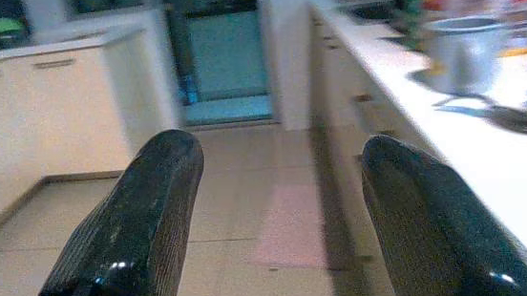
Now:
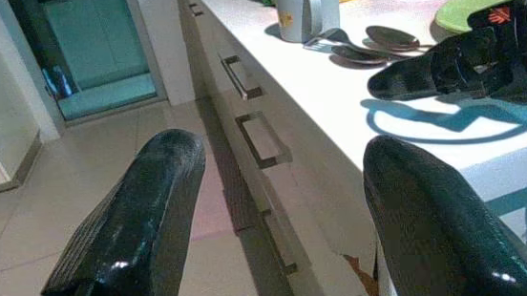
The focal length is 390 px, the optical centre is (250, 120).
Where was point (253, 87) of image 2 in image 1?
[384, 129]
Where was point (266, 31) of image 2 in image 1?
[412, 76]
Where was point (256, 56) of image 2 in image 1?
[399, 100]
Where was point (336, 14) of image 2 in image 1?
[496, 71]
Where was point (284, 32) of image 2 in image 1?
[433, 81]
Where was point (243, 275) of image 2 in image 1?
out of view
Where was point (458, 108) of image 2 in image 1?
out of view
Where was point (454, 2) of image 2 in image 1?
out of view
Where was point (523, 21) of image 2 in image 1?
out of view
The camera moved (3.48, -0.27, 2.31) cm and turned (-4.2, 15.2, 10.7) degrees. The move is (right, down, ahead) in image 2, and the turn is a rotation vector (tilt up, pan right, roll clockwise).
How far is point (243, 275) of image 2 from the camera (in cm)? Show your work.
Same point in image 1: out of view, so can't triangulate
Depth ≈ 107.4 cm
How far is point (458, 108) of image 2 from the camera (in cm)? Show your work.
Same point in image 1: out of view, so can't triangulate
Depth ≈ 27.4 cm
